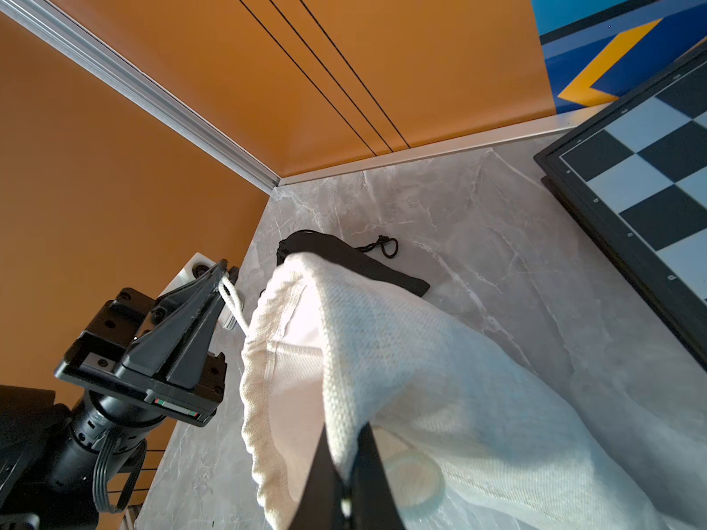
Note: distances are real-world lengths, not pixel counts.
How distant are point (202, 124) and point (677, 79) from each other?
0.716 meters

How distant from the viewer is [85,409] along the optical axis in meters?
0.202

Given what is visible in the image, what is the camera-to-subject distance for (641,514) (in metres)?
0.168

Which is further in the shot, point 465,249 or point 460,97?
point 460,97

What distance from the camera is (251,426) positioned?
0.153m

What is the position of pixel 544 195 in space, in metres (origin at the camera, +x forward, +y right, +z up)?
(0.305, 0.193, 0.067)

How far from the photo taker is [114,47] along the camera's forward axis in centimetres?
50.2

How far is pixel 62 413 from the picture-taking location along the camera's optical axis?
214mm

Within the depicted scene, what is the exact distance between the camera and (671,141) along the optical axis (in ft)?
0.733

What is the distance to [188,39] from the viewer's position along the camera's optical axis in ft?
1.413

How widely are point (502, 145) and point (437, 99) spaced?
102 mm

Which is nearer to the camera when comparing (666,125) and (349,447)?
(349,447)

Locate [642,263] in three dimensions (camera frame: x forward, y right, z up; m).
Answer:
(0.209, 0.199, 0.001)

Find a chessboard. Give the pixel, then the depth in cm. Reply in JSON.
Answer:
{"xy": [688, 184], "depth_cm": 20.8}

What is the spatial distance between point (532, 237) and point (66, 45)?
75.4cm

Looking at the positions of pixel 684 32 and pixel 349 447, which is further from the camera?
pixel 684 32

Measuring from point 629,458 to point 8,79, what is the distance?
86.4cm

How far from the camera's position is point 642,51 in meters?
0.271
